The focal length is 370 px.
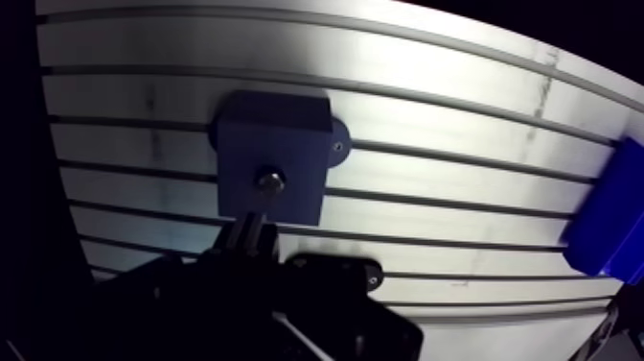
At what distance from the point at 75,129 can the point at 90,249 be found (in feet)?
0.520

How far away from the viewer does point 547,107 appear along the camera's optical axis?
28.6 centimetres

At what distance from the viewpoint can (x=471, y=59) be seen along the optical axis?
268 mm

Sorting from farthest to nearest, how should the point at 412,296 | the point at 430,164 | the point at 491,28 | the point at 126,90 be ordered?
the point at 412,296 → the point at 430,164 → the point at 126,90 → the point at 491,28

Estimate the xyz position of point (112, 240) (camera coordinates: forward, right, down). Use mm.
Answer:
(375, -238, 58)

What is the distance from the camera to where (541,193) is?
339 mm

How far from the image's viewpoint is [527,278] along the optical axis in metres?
0.413

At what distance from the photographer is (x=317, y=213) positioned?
26.1 cm

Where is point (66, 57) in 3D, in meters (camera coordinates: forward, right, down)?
(0.257, -0.226, -0.119)

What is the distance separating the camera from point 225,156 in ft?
0.777

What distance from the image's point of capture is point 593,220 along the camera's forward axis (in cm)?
32.9

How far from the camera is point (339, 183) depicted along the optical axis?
1.083 ft

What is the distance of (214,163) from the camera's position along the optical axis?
1.047 ft

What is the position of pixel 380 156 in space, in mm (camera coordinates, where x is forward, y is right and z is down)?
(316, 54, -30)

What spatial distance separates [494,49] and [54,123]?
16.22 inches

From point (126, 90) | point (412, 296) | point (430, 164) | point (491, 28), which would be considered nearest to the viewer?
point (491, 28)

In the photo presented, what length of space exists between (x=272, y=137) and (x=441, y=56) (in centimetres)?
15.1

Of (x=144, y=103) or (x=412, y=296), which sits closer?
(x=144, y=103)

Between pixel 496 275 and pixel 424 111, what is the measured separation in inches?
9.41

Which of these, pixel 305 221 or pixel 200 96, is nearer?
pixel 305 221

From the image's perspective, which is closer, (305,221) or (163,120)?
(305,221)

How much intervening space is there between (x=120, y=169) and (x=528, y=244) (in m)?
0.452

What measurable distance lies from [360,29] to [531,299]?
0.415m
